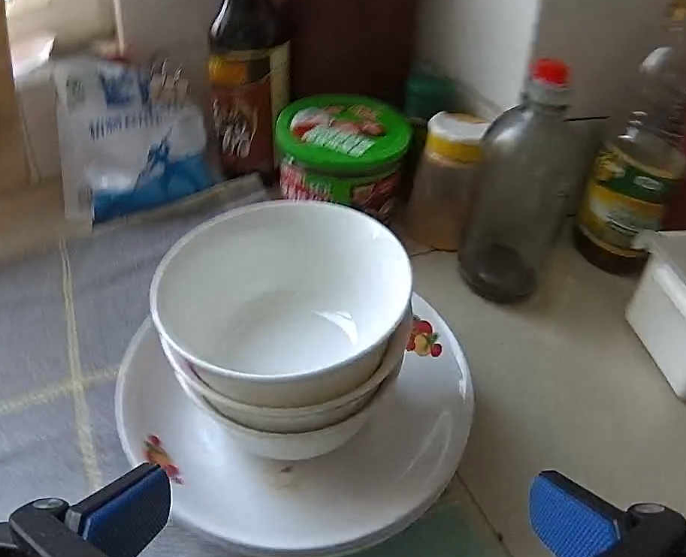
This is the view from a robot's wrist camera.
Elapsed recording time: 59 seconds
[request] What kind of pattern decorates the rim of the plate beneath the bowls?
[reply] The rim is decorated with small clusters of red fruit or flowers.
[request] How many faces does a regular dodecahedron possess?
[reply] Twelve faces
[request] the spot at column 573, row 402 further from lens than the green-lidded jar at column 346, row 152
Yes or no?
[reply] No
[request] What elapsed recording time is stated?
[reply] The stated elapsed recording time is 59 seconds.
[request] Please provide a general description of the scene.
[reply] A stack of white bowls rests on a white plate on a kitchen surface, partly over a grey cloth. Several bottles, containers and a plastic packet stand along the wall behind them. Two gripper fingers with blue pads are visible at the lower edge of the view.
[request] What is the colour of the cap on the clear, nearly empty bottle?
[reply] The cap of the bottle is red.
